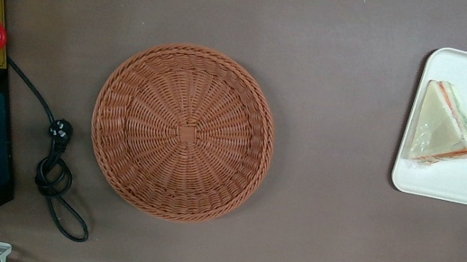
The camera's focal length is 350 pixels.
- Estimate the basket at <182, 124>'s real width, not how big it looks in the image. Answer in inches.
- About 11.5 in across.
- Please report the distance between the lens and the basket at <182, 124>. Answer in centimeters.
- 60.5 cm or so.
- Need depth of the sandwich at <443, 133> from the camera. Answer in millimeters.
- It's roughly 576 mm from the lens.
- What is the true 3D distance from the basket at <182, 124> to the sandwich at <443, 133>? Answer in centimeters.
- Around 43.8 cm, point to point.
